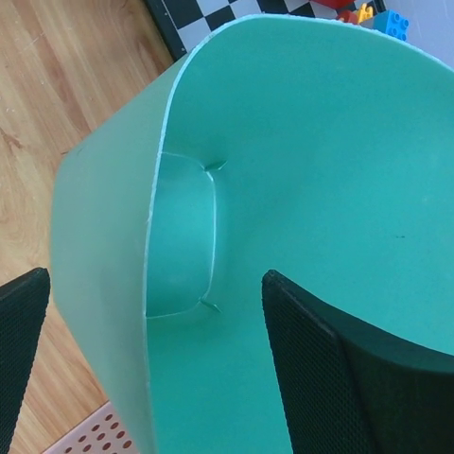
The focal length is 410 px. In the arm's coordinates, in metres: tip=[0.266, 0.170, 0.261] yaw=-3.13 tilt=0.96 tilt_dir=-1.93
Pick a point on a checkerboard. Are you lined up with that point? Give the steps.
Checkerboard: pixel (186, 18)
Spot straight below the gripper: (38, 245)
Gap right in the image: about 0.134 m
Gap up in the image: about 0.222 m
Image right, in the arm's axes = (cos(yaw), sin(yaw)) = (cos(-3.13), sin(-3.13)) = (-1.000, -0.012)
Image up, in the arm's axes = (-sin(yaw), cos(yaw)) = (0.012, -1.000)
Move = gap right * image right + gap up * image up = 0.134 * (-1.000, -0.012) + 0.222 * (0.012, -1.000) = (-0.131, -0.224) m
New position = tip + move = (0.266, 0.170) + (-0.131, -0.224) = (0.135, -0.054) m
Length of the move = sqrt((-0.131)^2 + (-0.224)^2) = 0.259 m
Lined up (within 0.02 m)? 0.259 >= 0.02, so no
